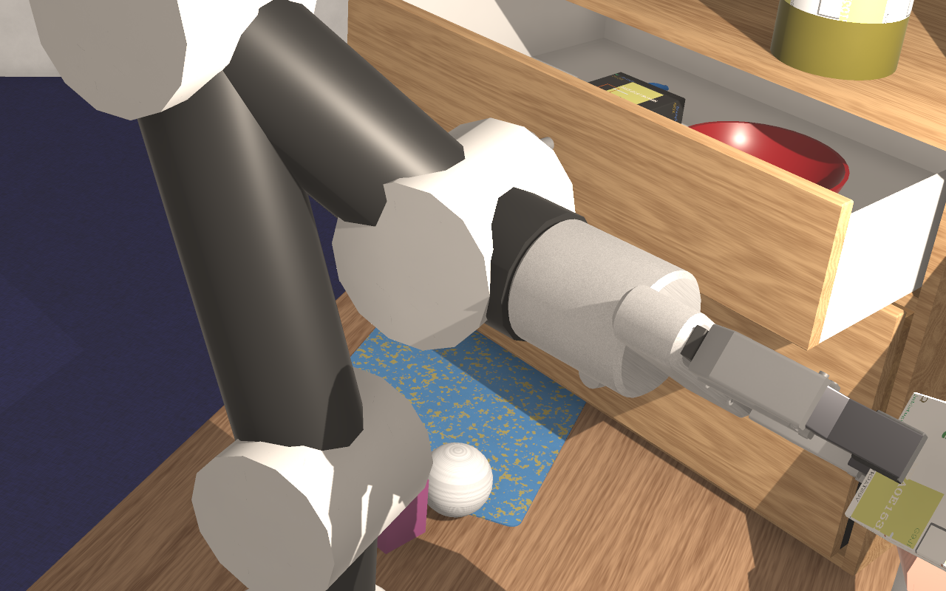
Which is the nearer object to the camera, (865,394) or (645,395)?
(865,394)

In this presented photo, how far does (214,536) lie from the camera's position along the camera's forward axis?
2.506ft

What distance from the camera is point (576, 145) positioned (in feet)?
2.928

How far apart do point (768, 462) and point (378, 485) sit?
1.216 ft

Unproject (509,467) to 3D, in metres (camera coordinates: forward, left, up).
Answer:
(1.065, -0.030, -0.140)

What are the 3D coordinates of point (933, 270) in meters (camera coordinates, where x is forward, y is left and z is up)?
(0.851, -0.300, 0.017)

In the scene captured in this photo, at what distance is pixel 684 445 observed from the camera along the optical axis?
41.65 inches

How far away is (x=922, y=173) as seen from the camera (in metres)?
1.033

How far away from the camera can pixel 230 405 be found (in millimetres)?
735

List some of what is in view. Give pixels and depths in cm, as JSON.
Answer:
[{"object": "ball", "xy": [458, 480], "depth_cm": 97.3}]

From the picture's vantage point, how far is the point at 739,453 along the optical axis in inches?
39.96

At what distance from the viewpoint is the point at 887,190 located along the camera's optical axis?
1001 mm

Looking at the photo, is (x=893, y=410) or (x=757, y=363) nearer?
(x=757, y=363)

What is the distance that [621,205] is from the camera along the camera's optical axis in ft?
2.877

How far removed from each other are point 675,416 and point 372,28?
1.285ft

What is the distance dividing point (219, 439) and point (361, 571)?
31.9cm

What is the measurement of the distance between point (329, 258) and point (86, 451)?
0.739 meters

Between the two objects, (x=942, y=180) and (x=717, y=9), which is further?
(x=717, y=9)
